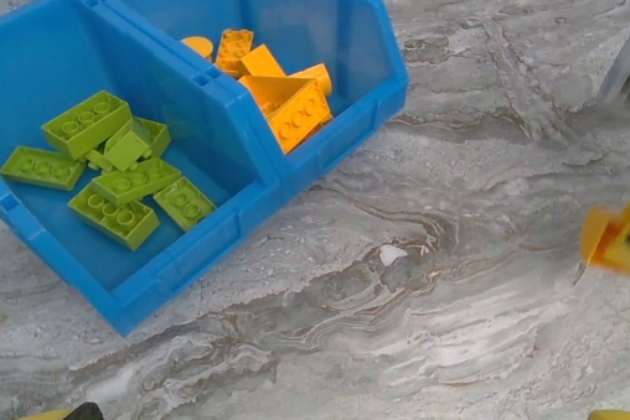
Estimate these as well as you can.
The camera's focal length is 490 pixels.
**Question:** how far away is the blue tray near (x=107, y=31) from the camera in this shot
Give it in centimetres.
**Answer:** 38 centimetres

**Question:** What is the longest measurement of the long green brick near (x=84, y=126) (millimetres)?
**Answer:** 68 millimetres

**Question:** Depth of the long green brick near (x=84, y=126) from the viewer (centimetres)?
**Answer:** 40 centimetres

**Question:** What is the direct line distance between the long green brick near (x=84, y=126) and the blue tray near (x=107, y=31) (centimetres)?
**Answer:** 8 centimetres

